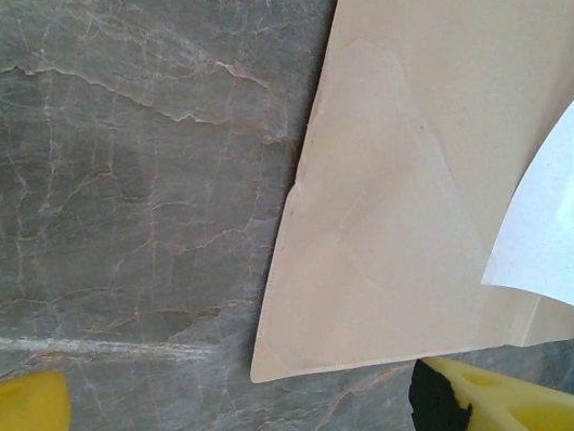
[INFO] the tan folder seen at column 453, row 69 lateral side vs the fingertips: right
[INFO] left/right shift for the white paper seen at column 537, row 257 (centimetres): 21.8 to the right
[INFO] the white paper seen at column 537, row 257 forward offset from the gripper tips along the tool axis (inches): 7.9
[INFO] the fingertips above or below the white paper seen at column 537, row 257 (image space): below
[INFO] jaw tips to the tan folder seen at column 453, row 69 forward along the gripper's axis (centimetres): 15.8
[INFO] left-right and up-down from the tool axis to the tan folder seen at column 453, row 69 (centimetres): 10.7 to the right / 4.9 up
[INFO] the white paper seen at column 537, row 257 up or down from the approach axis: down
